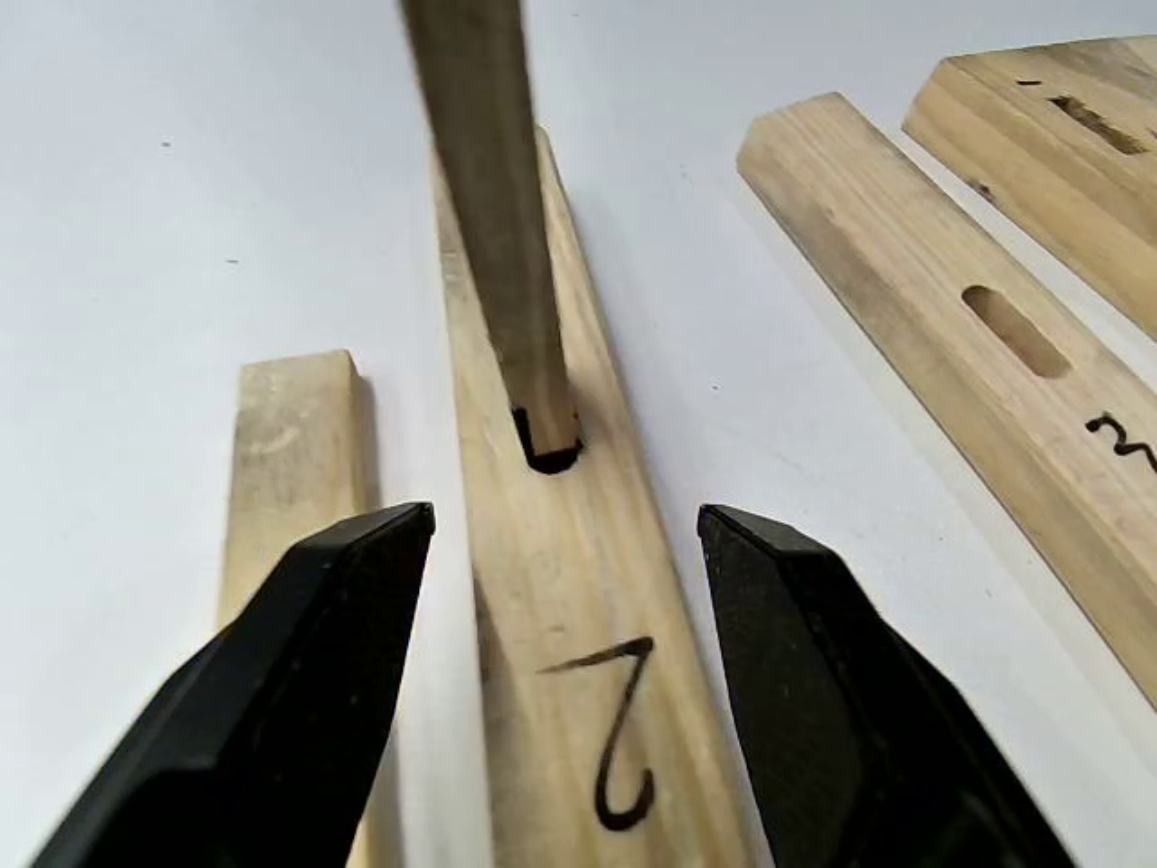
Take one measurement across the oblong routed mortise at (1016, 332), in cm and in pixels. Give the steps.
Real size ~ 3.1 cm
Endpoints: (969, 287), (1062, 376)
Apparent size = sqrt((1062 - 969)**2 + (376 - 287)**2) = 129 px
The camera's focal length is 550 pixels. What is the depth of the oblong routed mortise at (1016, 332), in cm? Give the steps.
Distance = focal length * real size / apparent size = 550 * 3.1 / 129 = 13.2 cm
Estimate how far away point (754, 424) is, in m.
0.150
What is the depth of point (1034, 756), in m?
0.109
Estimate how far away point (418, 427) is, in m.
0.145
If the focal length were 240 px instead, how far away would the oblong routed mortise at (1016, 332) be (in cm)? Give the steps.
Distance = focal length * real size / apparent size = 240 * 3.1 / 129 = 5.8 cm
